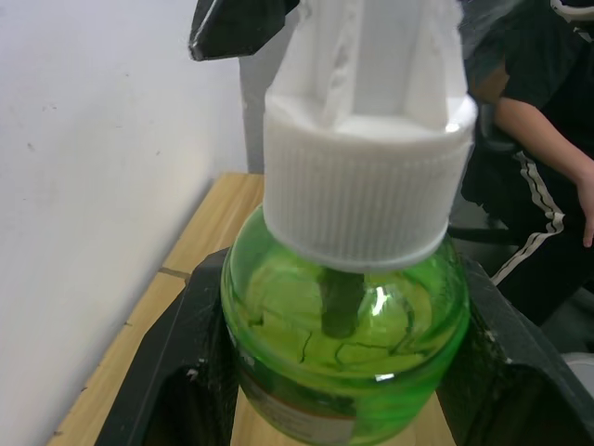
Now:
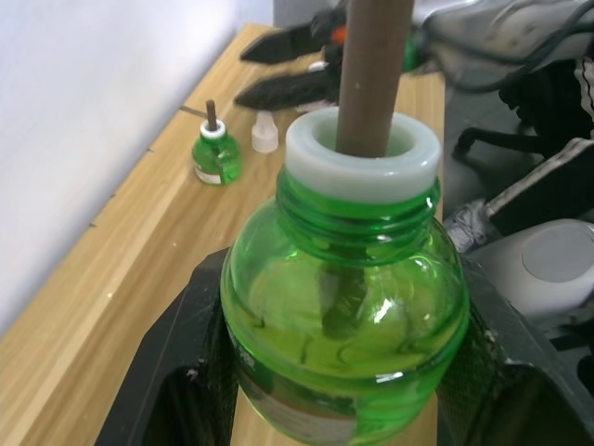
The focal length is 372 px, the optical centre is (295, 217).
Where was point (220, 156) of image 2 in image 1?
hidden
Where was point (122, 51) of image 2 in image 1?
[99, 231]
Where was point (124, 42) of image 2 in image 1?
[101, 222]
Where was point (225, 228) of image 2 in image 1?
hidden
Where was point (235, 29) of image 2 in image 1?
[211, 179]
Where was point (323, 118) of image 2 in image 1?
moved
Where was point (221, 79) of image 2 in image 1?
[201, 231]
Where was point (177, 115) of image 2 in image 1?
[158, 276]
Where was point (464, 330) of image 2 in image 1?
on the gripper
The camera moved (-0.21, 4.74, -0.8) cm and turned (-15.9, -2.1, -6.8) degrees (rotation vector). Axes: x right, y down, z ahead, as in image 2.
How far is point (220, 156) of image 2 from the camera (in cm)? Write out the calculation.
Match in image 1: hidden, so can't triangulate
Depth ~ 33.3 cm
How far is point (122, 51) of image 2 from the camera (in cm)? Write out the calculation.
Match in image 1: (99, 231)
Lens distortion: small
Corrected for the turn = (99, 231) rotated by (15.9, 2.1, 6.8) degrees = (115, 104)
Disparity in y = 104 - 51 = 53 px
Pixels from centre = 104 - 217 = -113 px
Depth = (focal length * move down - pixels from centre * move ahead) / disparity = (372 * 4.74 - (-113) * (-0.8)) / 53 = (1763.28 - 90.4) / 53 = 1672.88 / 53 = 31.6 cm
